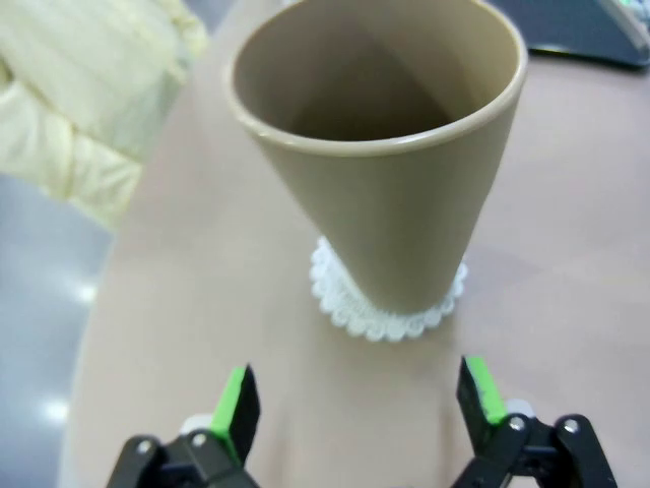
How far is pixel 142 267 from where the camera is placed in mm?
274

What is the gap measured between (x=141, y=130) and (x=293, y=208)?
0.41m

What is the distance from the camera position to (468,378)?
120mm

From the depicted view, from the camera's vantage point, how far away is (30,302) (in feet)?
4.84

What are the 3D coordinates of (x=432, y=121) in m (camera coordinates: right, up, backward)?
(0.046, 0.055, -0.149)

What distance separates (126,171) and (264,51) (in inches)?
19.85

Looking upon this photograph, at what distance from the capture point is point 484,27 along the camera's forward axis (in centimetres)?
9.4

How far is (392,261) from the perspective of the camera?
12.8cm

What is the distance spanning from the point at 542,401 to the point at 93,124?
1.996ft

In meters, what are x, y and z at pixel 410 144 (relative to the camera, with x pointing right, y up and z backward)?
(0.017, 0.021, -0.072)

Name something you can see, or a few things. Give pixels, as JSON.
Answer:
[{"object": "scalloped coaster", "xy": [389, 315]}]

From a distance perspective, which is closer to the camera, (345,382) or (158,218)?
(345,382)

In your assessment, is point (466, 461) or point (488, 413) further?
point (466, 461)

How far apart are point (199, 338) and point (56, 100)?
431mm

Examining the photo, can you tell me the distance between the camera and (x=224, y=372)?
0.731ft

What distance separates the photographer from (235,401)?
10.8 cm

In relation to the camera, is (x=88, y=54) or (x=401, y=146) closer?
(x=401, y=146)

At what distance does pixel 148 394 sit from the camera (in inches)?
8.95
